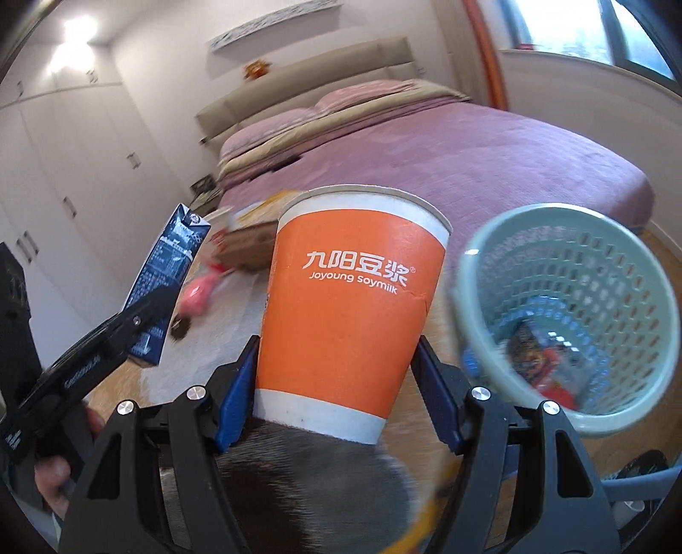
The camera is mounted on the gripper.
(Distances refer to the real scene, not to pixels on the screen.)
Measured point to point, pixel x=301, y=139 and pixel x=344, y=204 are 151 cm apart.
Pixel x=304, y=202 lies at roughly 11 cm from the camera.
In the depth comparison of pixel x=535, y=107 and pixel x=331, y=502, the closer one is pixel x=331, y=502.
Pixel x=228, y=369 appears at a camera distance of 8 cm.
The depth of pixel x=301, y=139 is 138 cm.
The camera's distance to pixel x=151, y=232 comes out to 147 cm.
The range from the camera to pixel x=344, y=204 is 10 cm.
